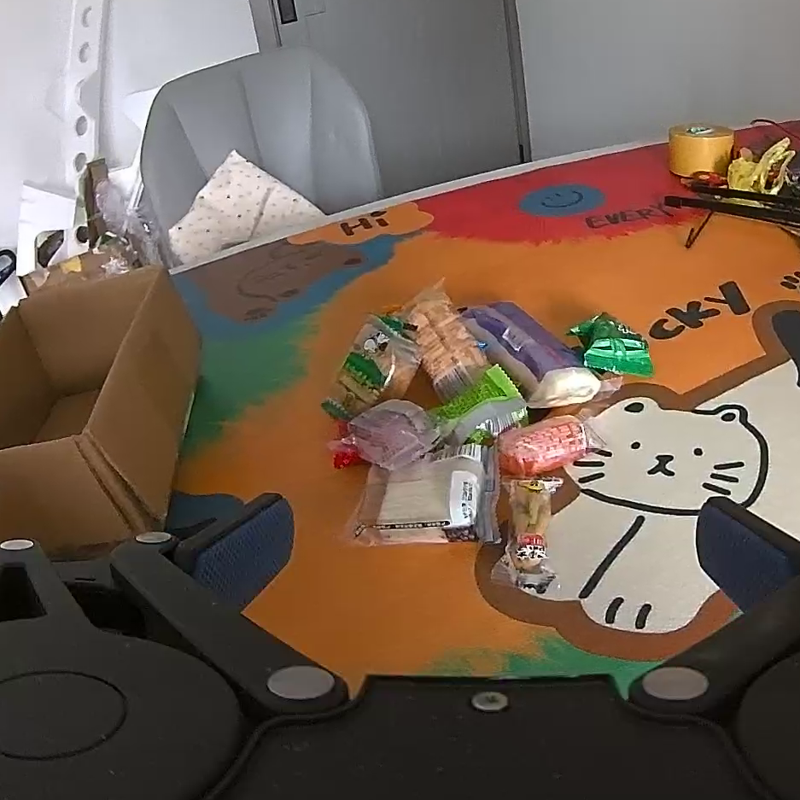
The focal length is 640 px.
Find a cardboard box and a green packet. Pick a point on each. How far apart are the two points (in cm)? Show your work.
Cardboard box: at (66, 417), depth ≈ 44.9 cm
Green packet: at (616, 347), depth ≈ 41.4 cm
Offset in the image plane ≈ 44.2 cm
Depth offset = 44.9 - 41.4 = 3.5 cm
Total distance = sqrt(offset in the image plane^2 + depth offset^2) = sqrt(44.2^2 + 3.5^2) = 44.3 cm
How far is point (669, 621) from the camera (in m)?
0.276
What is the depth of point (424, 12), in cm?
193.8
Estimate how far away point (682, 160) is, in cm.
70.6
